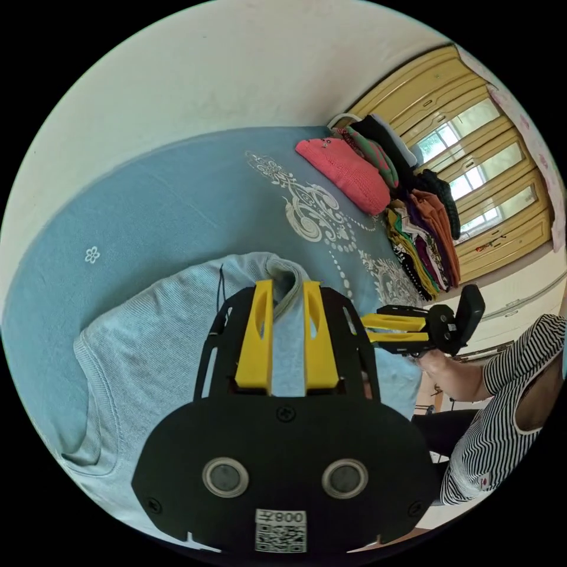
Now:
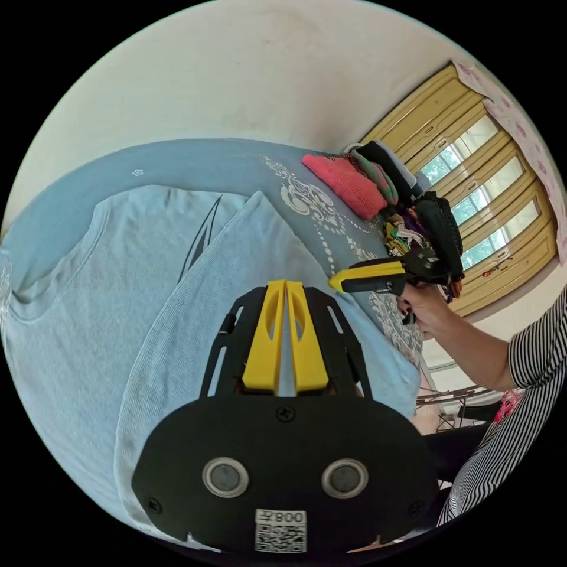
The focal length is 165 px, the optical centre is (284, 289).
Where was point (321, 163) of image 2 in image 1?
[318, 150]
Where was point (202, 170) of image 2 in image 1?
[181, 213]
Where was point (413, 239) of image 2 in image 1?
[418, 235]
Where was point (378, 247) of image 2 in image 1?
[383, 246]
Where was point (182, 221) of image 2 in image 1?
[192, 325]
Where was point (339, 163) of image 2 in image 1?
[338, 148]
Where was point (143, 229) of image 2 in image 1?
[150, 356]
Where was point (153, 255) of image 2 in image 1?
[182, 386]
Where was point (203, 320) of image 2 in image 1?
hidden
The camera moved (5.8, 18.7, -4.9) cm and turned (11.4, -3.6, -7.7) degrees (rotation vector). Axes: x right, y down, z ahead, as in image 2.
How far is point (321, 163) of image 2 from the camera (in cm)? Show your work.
In image 1: (318, 150)
Lens distortion: too large to triangulate
Estimated depth ≈ 60.9 cm
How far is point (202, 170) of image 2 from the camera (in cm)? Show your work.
In image 1: (181, 213)
Lens distortion: too large to triangulate
Estimated depth ≈ 31.3 cm
